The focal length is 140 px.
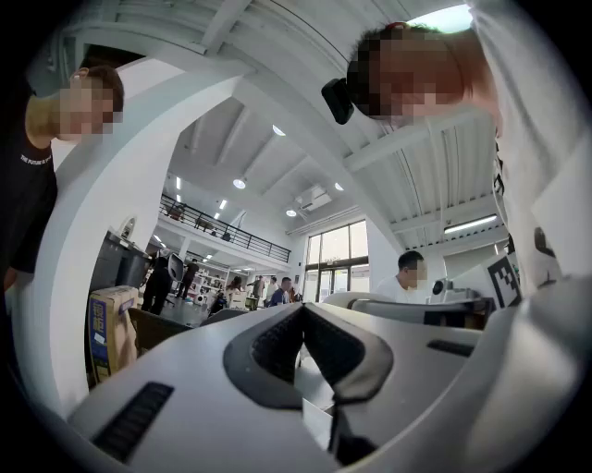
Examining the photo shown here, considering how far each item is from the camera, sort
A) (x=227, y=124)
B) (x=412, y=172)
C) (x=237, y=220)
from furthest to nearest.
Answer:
(x=237, y=220) > (x=227, y=124) > (x=412, y=172)

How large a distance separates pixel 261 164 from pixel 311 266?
15.827 ft

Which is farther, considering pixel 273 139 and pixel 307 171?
pixel 307 171

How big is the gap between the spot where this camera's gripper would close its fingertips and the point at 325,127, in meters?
1.683

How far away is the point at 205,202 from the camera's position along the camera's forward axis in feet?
17.639

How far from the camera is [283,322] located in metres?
0.080

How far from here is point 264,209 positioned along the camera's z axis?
6.674 meters

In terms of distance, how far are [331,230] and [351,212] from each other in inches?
53.70

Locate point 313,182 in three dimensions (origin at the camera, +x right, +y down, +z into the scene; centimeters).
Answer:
(57.9, -211.9, 529.9)

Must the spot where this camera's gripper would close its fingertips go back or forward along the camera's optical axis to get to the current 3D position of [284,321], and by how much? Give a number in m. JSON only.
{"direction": "back", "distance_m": 0.029}

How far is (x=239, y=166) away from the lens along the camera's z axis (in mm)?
5087

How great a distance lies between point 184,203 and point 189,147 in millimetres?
2268

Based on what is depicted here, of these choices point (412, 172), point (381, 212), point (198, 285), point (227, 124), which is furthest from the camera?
point (198, 285)

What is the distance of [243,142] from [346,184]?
433.9 cm

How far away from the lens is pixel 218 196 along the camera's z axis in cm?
548.4

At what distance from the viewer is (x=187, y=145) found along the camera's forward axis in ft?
12.770

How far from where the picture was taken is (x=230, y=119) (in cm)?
330.0

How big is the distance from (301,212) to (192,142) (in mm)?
5354

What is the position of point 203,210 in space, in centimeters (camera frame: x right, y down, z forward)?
(-416.9, -113.2, 538.2)

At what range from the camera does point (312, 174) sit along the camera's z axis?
493.3 cm

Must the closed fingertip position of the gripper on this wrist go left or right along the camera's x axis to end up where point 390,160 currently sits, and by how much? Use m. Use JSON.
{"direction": "right", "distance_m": 1.152}

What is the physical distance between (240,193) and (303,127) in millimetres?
5560

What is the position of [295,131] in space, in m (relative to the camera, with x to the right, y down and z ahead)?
(-0.027, -0.988, 1.142)

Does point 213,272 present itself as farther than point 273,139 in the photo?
Yes

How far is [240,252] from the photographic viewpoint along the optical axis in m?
5.771

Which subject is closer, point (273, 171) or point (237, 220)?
point (273, 171)

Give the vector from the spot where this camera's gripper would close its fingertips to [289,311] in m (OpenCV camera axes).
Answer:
(-0.015, 0.000, -0.019)
